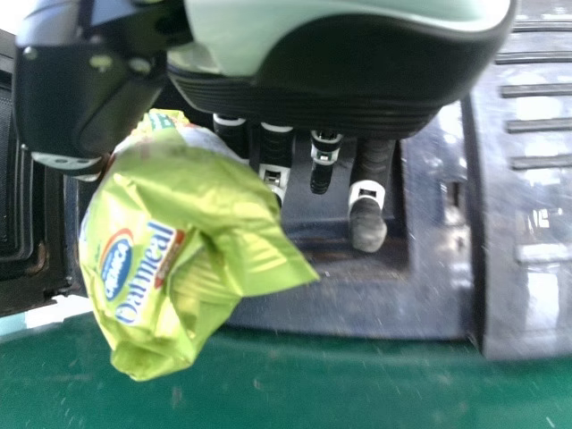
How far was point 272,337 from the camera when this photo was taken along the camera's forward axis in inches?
8.09

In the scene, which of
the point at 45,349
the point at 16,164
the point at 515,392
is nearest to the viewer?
the point at 515,392

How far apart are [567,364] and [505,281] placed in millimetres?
62

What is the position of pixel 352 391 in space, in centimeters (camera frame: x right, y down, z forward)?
(2.6, 9.7, 13.9)

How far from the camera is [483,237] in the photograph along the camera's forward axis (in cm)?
14.9

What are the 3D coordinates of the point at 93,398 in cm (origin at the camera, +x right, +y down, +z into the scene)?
(-10.2, 10.2, 12.2)

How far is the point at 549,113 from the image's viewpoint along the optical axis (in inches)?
5.25

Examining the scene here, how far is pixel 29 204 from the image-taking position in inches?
9.17

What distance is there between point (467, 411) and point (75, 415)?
0.176 m

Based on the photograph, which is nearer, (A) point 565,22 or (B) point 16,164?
(A) point 565,22

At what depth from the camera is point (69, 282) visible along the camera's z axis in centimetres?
25.0

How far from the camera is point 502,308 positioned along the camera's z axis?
13.9 cm

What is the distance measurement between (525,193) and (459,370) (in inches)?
3.83

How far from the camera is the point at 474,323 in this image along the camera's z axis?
0.544ft

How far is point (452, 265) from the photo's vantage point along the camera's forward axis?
0.174 metres

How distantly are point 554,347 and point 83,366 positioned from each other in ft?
0.867

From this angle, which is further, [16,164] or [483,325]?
[16,164]

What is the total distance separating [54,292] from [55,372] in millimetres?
121

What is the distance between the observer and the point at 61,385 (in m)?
0.126

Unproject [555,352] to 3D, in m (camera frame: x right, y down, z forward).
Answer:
(0.135, 0.084, 0.125)

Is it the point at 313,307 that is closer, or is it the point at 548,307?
the point at 548,307

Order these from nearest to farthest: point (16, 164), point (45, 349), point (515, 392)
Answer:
point (515, 392) → point (45, 349) → point (16, 164)
